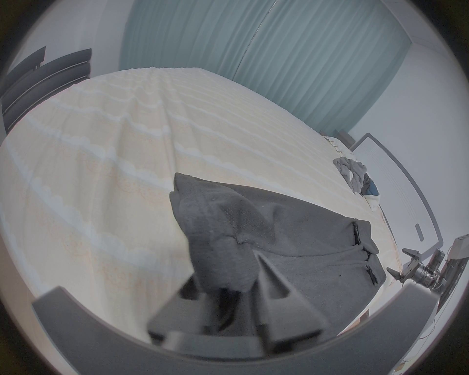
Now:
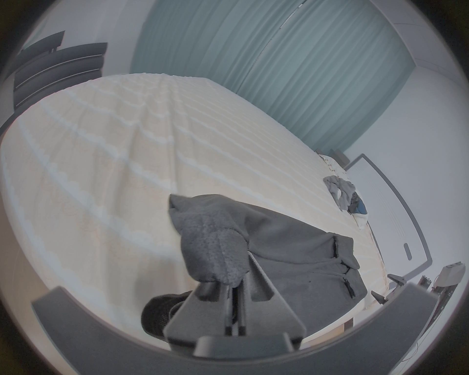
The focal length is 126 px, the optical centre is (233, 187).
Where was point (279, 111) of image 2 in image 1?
[279, 94]
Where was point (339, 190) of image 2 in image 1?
[351, 172]
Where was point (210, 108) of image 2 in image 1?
[207, 95]
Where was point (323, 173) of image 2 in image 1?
[331, 155]
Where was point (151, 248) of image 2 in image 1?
[156, 269]
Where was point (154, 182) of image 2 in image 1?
[150, 182]
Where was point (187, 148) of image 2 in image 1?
[187, 137]
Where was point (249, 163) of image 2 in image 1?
[259, 149]
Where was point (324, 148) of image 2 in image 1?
[328, 129]
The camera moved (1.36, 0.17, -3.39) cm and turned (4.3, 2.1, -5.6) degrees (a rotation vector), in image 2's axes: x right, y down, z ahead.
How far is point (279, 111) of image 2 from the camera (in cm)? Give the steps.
Match in image 1: (279, 94)
Lens distortion: too large to triangulate
Depth by eye ≈ 129.4 cm
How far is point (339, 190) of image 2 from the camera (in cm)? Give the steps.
Match in image 1: (351, 172)
Lens distortion: too large to triangulate
Depth by eye ≈ 56.3 cm
